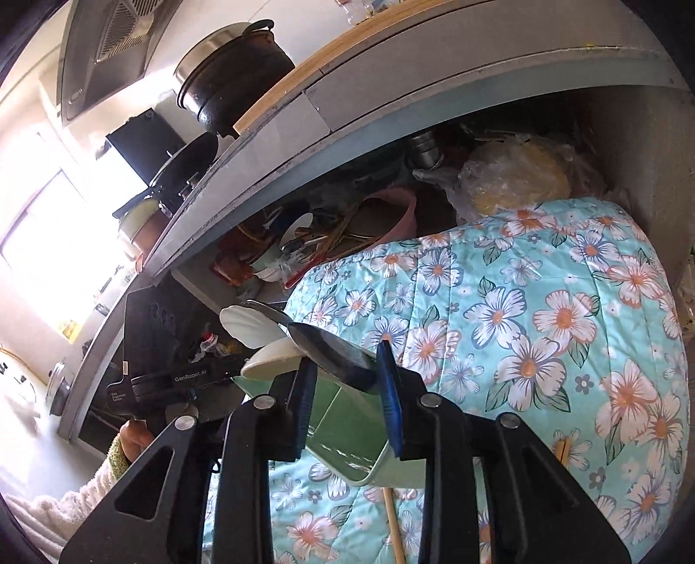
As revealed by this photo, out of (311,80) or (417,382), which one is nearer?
(417,382)

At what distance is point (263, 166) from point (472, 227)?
29.7cm

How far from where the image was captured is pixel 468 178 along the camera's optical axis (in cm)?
37.9

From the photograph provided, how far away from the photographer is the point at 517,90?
162mm

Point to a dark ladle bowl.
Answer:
(334, 353)

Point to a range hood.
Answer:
(108, 47)

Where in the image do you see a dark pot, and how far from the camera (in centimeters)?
[234,82], 38.8 centimeters

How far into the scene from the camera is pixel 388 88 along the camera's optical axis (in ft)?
0.619

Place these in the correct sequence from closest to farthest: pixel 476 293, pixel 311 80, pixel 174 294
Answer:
pixel 311 80 → pixel 476 293 → pixel 174 294

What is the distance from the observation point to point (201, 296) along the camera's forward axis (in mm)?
1017

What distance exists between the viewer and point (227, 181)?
35.7 cm

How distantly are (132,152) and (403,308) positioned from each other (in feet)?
4.260

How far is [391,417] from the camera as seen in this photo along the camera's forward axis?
73 mm

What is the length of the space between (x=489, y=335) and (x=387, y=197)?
520 millimetres

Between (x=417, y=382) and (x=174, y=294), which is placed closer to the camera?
(x=417, y=382)

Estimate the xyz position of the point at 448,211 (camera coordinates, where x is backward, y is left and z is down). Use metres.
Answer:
(-0.584, -0.245, -0.178)

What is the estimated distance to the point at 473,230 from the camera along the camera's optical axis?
33.4cm

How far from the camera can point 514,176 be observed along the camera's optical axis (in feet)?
1.059

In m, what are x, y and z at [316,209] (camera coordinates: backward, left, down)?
(-0.804, 0.086, -0.241)

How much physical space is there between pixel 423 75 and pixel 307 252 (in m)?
0.624
